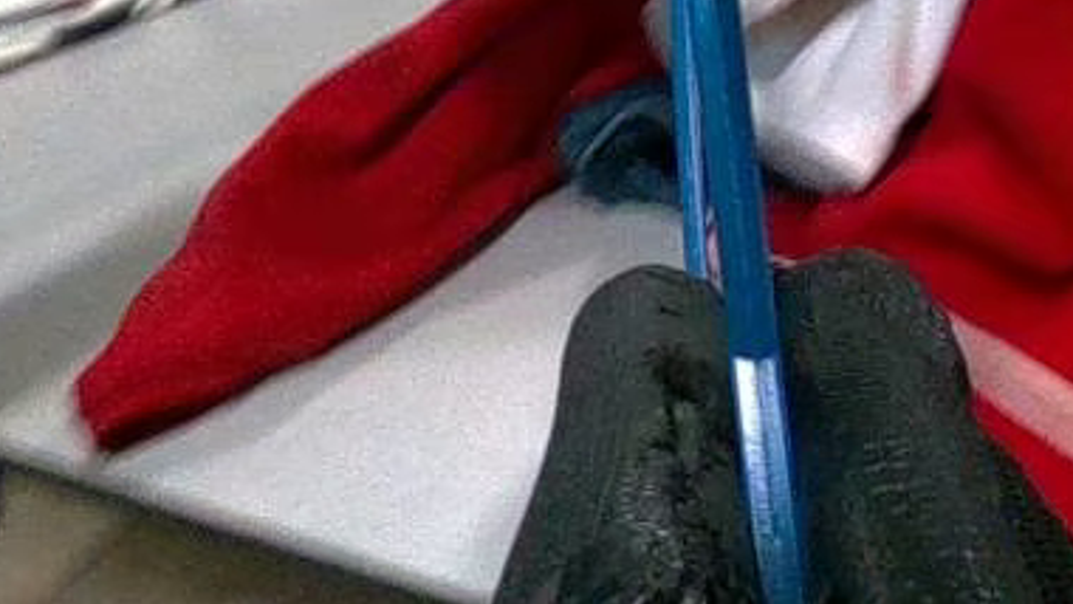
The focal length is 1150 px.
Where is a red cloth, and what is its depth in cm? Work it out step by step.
Position in the image: (391, 170)
Endpoints: (294, 103), (428, 282)
Size in pixels = √((428 - 294)² + (282 - 103)²) = 224 px
Physical size ≈ 7.6 cm
Distance = focal length × physical size / size in pixels = 1150 × 7.6 / 224 = 39.0 cm
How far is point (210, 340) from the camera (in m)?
0.334
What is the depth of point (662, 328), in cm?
7.6
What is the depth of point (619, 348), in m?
0.074
